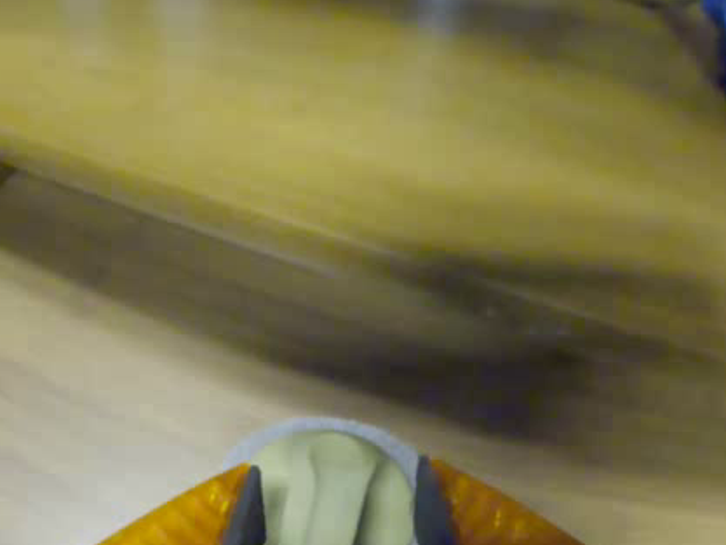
range to the spot at pixel column 725, row 117: 0.170m.
range to the spot at pixel column 272, row 192: 0.118m.
range to the spot at pixel column 563, row 331: 0.107m.
range to the spot at pixel column 469, row 117: 0.145m.
range to the spot at pixel column 521, row 89: 0.159m.
range to the spot at pixel column 315, row 326: 0.228m.
the spot at pixel column 192, row 298 camera depth: 0.233m.
d(the spot at pixel column 192, row 298, the spot at pixel column 315, row 326): 0.054m.
